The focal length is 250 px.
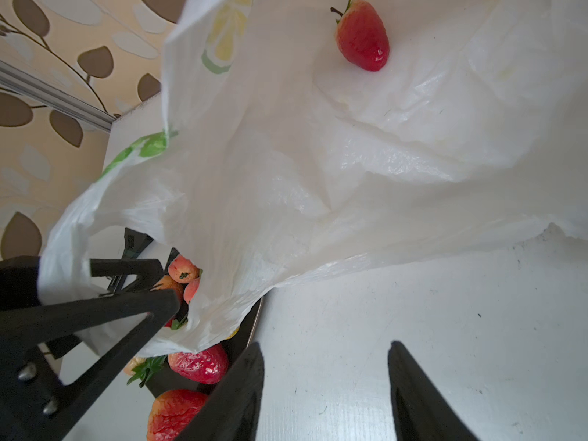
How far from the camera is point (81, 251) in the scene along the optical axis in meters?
0.138

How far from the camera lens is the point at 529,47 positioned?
0.208 metres

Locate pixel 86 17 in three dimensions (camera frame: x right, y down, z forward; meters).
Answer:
(-0.375, -0.351, 0.500)

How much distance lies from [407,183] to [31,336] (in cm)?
27.5

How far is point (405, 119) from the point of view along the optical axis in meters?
0.260

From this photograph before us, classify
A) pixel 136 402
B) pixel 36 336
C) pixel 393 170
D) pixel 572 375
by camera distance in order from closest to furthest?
pixel 36 336 → pixel 572 375 → pixel 393 170 → pixel 136 402

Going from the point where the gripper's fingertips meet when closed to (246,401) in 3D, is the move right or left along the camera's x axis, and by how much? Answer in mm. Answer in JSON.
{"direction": "left", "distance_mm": 25}

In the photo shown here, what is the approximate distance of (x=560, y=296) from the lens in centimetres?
16.6

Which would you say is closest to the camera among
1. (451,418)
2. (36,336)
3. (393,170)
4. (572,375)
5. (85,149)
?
(451,418)

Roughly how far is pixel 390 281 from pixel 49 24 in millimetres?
738

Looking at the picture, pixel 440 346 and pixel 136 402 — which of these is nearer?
pixel 440 346

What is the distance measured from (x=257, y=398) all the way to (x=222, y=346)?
0.842 ft

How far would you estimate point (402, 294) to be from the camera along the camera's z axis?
23.2 cm

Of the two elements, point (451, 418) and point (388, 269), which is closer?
point (451, 418)

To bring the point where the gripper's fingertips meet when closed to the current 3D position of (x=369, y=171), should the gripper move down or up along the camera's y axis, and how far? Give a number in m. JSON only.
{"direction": "up", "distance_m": 0.101}

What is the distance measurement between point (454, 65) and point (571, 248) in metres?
0.200

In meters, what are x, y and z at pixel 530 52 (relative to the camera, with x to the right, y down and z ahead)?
(0.229, -0.153, 0.207)

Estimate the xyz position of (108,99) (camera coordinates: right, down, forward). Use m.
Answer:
(-0.468, -0.294, 0.696)

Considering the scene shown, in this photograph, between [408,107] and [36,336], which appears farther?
[408,107]

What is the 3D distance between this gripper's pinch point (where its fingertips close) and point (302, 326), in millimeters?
202

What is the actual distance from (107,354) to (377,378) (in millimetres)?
211

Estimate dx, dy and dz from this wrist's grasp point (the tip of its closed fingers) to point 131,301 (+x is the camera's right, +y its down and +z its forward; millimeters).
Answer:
(-101, -6, 59)

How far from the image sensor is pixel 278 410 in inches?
11.14

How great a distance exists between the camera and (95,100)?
2.306 feet

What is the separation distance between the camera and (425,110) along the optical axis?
0.249 metres

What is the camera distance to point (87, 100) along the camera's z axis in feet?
2.311

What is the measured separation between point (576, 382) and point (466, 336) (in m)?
0.070
